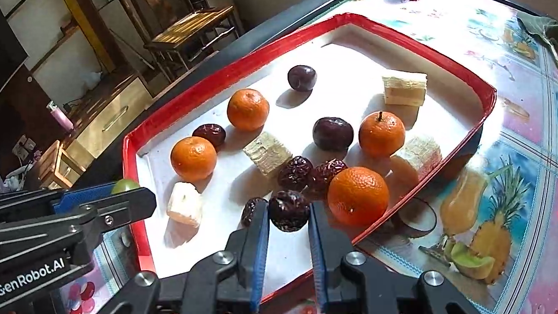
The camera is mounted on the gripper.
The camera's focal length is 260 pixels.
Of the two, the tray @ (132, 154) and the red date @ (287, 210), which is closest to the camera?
The red date.
